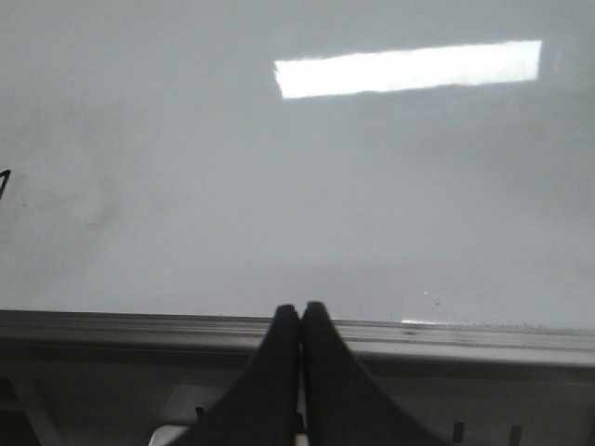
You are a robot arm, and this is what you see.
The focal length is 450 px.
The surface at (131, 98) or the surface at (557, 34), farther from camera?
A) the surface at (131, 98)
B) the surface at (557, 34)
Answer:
A
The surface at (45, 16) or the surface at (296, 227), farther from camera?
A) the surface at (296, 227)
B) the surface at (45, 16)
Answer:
B
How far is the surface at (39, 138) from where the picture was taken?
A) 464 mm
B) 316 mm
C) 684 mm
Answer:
B
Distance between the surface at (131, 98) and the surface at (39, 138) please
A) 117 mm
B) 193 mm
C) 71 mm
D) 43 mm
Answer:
C
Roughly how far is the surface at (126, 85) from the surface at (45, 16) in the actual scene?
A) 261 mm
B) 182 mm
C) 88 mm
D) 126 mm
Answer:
C
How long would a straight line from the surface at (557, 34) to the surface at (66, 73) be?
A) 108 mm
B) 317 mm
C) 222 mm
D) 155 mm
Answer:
B
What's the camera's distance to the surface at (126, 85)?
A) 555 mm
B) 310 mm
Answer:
B
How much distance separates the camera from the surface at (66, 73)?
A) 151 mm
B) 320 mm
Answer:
B
